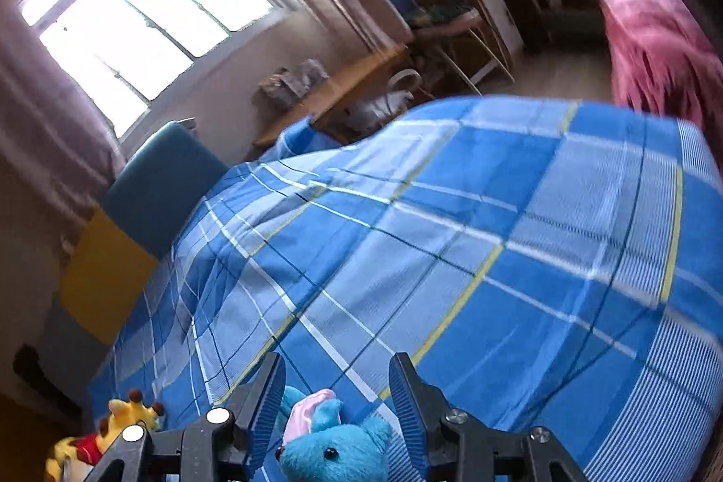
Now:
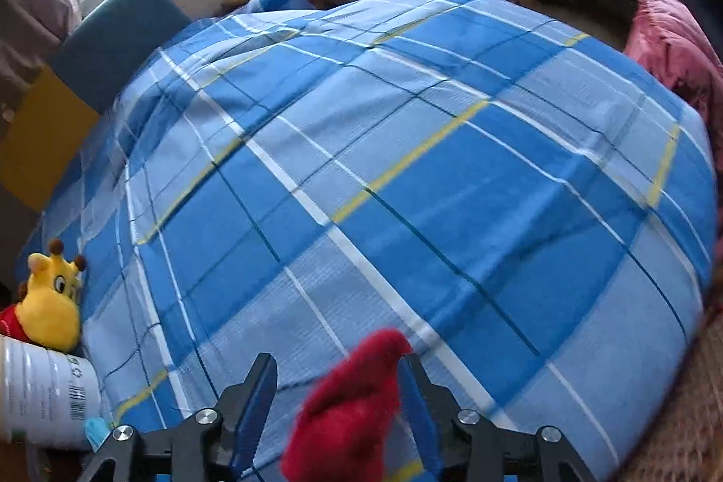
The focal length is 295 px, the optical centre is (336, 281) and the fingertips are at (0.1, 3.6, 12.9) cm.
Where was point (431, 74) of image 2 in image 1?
[448, 225]
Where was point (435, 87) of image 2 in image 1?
[453, 243]
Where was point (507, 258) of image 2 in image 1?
[525, 414]
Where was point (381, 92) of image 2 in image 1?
[407, 259]
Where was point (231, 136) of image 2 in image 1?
[285, 311]
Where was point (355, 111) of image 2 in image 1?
[387, 284]
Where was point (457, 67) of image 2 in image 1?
[470, 211]
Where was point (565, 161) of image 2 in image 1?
[576, 292]
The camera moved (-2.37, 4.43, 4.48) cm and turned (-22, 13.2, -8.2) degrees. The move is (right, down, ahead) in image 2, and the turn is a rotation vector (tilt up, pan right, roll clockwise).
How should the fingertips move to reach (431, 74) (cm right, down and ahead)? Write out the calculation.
Match in image 1: (448, 225)
Lens distortion: too large to triangulate
Estimated depth ≈ 20.9 cm
Right of the camera ≈ 8.7 cm
Down from the camera ≈ -18.7 cm
From the fingertips = (right, down, depth) - fingertips = (8.7, -18.7, 20.9) - (0.1, 3.6, 12.9) = (8.6, -22.3, 8.0) cm
Would the fingertips close on that exact spot? no
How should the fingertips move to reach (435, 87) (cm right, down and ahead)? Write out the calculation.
Match in image 1: (453, 243)
Lens distortion: too large to triangulate
Estimated depth ≈ 20.3 cm
Right of the camera ≈ 8.5 cm
Down from the camera ≈ -16.7 cm
From the fingertips = (right, down, depth) - fingertips = (8.5, -16.7, 20.3) - (0.1, 3.6, 12.9) = (8.4, -20.3, 7.4) cm
Would the fingertips close on that exact spot? no
